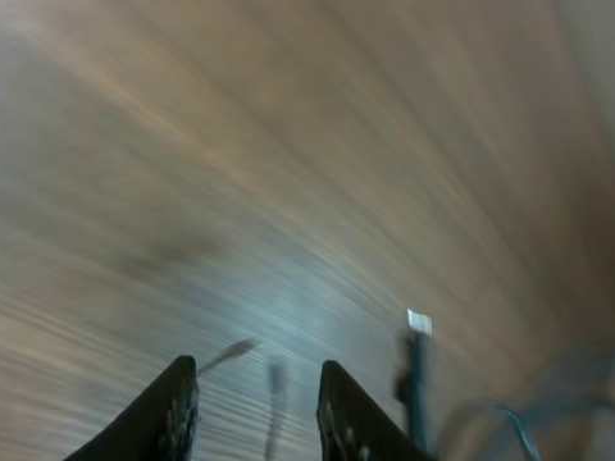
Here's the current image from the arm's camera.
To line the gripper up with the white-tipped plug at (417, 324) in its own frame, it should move 15.8 centimeters to the right and 20.1 centimeters down.
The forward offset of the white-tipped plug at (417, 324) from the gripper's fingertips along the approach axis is 27.0 centimeters.
